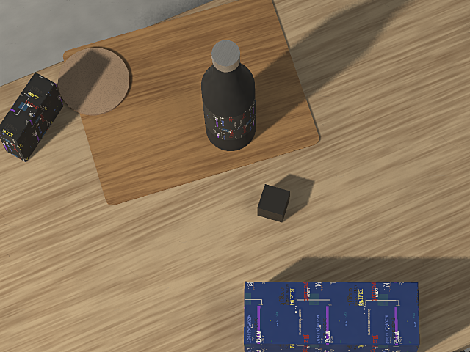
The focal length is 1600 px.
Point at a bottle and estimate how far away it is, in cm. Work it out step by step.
Pixel: (228, 99)
Opposite edges: (202, 95), (255, 95)
Span in pixels = 255 − 202 = 53 px
True span ≈ 5.9 cm
Distance from the camera = focal length × true span ÷ span in pixels = 1600 × 5.9 ÷ 53 = 178.1 cm
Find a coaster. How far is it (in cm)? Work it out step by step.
Pixel: (93, 81)
Opposite edges: (69, 106), (118, 56)
Span in pixels = √((118 − 69)² + (106 − 56)²) = 70 px
True span ≈ 8.6 cm
Distance from the camera = focal length × true span ÷ span in pixels = 1600 × 8.6 ÷ 70 = 196.6 cm
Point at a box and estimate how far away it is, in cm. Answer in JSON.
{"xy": [30, 116], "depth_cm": 183.7}
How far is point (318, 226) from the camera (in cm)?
186.8
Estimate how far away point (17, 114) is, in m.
1.838
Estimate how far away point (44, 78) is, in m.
1.851
